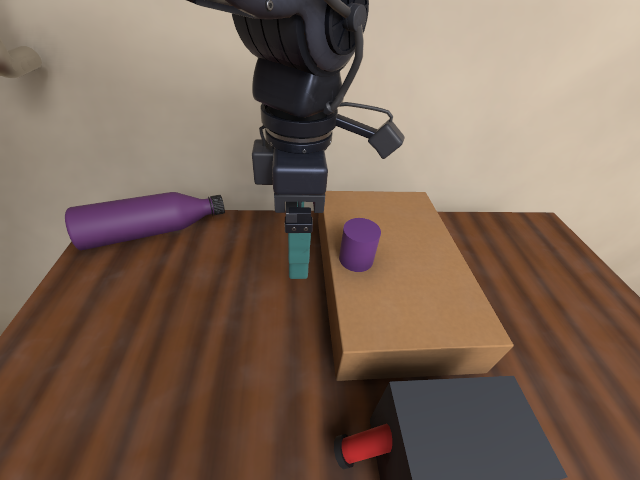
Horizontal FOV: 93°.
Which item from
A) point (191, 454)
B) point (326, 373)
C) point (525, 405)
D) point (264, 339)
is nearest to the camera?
point (525, 405)

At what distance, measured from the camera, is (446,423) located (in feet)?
0.762

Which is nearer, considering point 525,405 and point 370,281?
point 525,405

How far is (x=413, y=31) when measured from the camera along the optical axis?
1.640ft

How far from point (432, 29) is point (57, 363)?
2.270 feet

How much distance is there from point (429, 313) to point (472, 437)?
0.129 meters

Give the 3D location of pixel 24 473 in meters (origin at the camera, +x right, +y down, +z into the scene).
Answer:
(-0.257, 0.203, 0.266)

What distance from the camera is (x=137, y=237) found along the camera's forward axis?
1.573 ft

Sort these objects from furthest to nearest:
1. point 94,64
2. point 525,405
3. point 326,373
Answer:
point 94,64 > point 326,373 > point 525,405

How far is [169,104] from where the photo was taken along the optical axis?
0.549 metres

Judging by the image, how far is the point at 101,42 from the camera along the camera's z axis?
479mm

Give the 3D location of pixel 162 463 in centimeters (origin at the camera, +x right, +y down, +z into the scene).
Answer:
(-14.3, 20.3, 27.8)

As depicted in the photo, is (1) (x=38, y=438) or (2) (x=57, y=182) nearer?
(1) (x=38, y=438)

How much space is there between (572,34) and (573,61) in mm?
49

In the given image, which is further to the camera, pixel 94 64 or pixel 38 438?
pixel 94 64

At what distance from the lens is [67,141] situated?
580mm

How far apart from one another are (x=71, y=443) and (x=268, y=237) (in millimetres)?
328

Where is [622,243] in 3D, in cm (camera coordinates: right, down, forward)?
(89.3, 1.0, 90.4)

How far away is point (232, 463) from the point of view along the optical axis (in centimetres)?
28.1

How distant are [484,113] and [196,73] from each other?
0.540m

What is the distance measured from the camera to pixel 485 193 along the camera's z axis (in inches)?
29.10

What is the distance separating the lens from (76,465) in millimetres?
273

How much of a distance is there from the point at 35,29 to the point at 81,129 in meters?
0.155
